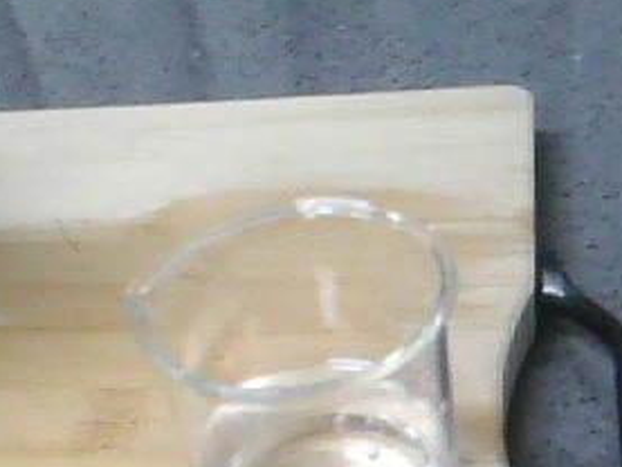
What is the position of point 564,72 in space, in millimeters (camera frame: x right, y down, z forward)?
(84, -53, 374)

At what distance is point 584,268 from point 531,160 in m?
0.033

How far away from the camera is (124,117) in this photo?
35.0 cm

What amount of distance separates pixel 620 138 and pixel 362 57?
0.360 feet

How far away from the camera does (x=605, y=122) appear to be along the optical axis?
0.343 meters

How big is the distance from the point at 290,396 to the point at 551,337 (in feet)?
0.415

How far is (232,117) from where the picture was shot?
13.40 inches

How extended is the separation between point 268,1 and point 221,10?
0.065ft

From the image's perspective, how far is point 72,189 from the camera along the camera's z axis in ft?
1.040

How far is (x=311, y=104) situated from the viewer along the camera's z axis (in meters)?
0.340

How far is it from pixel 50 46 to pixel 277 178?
18.7cm

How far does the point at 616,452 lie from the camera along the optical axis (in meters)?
0.227

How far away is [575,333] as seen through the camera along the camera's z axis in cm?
25.9

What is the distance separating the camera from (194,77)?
1.352 feet

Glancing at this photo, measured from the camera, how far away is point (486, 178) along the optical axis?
0.292m

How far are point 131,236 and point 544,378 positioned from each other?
11.4 centimetres

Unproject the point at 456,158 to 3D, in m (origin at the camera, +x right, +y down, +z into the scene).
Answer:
(0.040, -0.020, 0.302)

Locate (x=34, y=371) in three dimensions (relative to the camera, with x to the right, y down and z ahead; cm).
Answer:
(-6.3, 3.2, 24.8)
